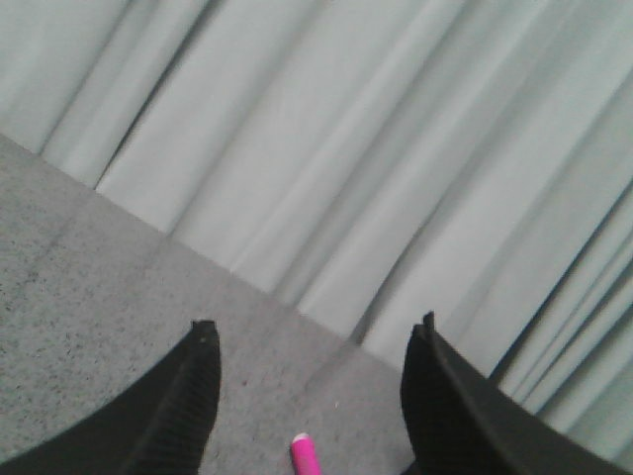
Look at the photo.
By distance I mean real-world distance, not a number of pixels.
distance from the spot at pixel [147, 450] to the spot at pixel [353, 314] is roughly 0.630 metres
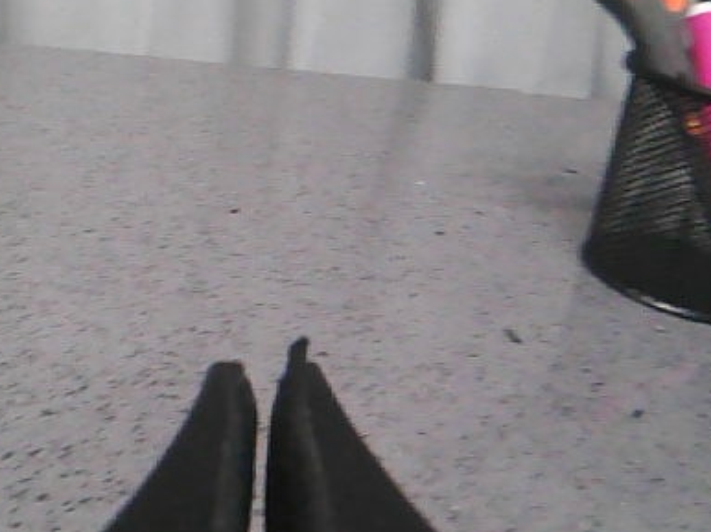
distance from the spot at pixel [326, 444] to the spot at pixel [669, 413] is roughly 0.263 metres
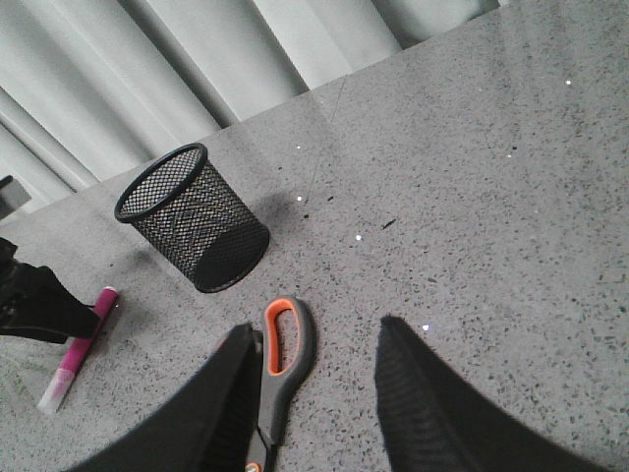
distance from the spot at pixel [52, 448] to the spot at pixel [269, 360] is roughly 0.201 metres
